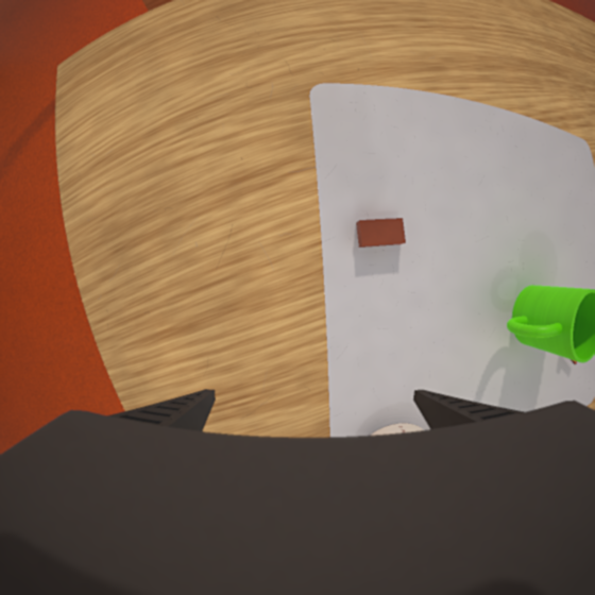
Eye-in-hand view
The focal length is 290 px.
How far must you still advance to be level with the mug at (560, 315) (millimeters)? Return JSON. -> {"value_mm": 61}
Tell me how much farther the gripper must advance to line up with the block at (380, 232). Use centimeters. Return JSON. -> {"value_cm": 11.5}
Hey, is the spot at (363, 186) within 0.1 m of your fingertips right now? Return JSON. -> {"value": false}
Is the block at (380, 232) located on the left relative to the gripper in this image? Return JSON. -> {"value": false}
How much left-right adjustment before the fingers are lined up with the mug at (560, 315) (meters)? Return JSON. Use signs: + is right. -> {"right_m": 0.214}
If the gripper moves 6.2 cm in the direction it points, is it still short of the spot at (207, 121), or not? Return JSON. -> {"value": true}
